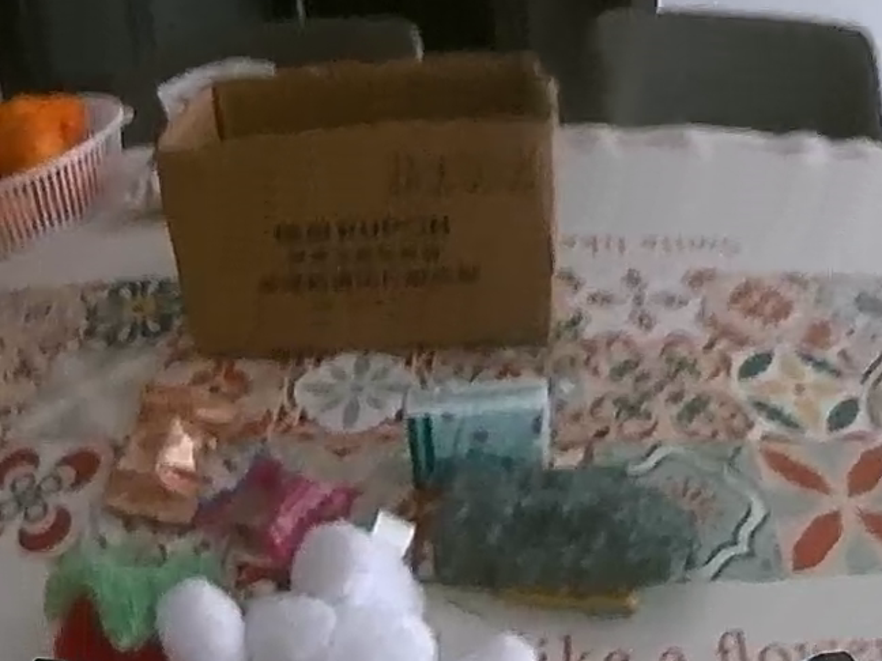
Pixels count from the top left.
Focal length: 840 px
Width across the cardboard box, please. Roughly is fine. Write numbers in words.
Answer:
two hundred thirty millimetres
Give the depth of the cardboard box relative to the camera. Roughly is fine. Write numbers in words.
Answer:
four hundred seventy-five millimetres
